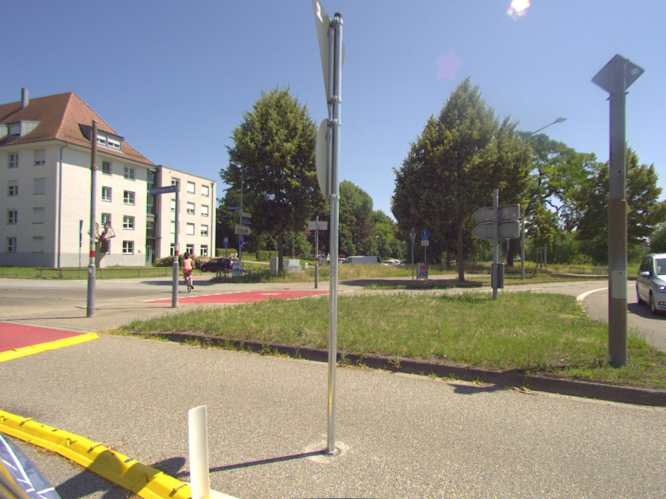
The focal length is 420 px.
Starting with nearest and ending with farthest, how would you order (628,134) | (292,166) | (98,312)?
(628,134), (98,312), (292,166)

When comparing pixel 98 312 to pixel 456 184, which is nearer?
pixel 98 312

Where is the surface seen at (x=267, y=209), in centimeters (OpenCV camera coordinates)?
(-416, -245, 2651)

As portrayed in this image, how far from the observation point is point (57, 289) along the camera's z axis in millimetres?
20302

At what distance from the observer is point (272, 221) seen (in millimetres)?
27153

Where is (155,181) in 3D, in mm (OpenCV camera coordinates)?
(-21785, -8114, 51454)

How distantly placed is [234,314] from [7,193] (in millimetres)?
44333

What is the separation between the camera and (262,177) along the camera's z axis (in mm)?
26176

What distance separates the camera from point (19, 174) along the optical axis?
40977 mm

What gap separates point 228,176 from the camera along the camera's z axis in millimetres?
25658

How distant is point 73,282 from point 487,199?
24.8m

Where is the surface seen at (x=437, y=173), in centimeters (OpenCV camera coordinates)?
(609, -427, 2393)

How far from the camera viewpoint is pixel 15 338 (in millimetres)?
7463

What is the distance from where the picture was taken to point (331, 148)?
3.01 m

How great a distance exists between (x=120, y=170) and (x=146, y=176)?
3714 mm

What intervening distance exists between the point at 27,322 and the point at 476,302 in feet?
36.1

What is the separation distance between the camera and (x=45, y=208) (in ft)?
130

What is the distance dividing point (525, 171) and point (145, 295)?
2027 centimetres

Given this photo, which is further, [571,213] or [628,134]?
[571,213]

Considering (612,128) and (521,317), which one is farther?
(521,317)

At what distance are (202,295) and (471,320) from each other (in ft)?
41.9

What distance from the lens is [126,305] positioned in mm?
12899

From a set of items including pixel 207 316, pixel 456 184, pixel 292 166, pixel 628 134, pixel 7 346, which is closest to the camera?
pixel 628 134
